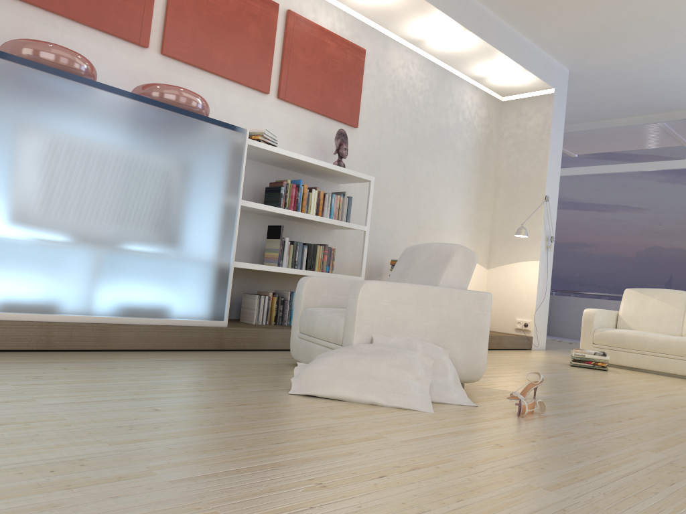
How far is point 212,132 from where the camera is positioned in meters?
3.98

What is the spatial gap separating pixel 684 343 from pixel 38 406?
18.0ft

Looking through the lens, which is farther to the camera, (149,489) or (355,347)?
(355,347)

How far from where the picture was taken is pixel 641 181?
13.4 m

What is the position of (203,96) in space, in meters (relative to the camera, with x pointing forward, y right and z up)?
(4.70, -1.10, 1.27)

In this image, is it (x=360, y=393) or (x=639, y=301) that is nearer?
(x=360, y=393)

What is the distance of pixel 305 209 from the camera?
16.2 feet

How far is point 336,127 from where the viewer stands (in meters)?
5.73

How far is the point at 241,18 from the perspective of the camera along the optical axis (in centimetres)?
487

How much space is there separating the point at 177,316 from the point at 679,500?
9.73 feet

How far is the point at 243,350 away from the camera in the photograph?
167 inches

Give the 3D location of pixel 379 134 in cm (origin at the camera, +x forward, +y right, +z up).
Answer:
(616, 38, 127)

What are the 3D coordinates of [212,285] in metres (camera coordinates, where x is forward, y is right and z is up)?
(4.02, -0.89, -0.19)

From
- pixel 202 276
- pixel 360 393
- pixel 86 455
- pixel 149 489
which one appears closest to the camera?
pixel 149 489

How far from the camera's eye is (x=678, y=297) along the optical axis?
6202mm

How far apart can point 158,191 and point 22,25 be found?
137 cm

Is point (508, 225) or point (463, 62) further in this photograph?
point (508, 225)

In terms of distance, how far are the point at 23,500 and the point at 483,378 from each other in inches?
128

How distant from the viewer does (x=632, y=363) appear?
19.1 ft

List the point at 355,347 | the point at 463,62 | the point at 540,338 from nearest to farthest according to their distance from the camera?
the point at 355,347
the point at 463,62
the point at 540,338

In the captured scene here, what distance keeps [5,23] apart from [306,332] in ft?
8.79

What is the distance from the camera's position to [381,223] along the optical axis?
624 centimetres

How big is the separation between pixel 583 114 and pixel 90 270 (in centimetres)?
814
